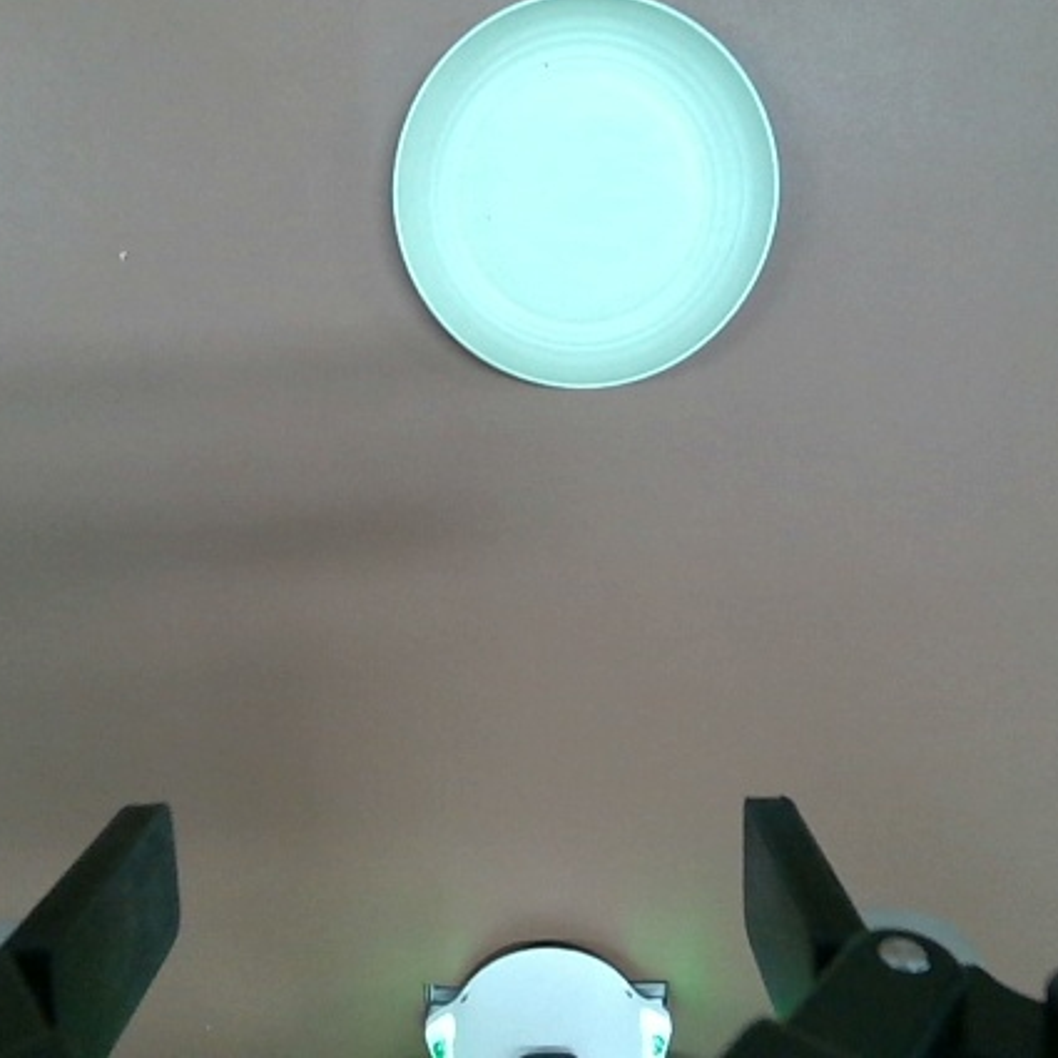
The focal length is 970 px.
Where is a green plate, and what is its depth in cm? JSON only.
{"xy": [583, 187], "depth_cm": 58.0}
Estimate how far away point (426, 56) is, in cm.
56.4
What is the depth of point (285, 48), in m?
0.563
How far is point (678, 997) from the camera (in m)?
0.741
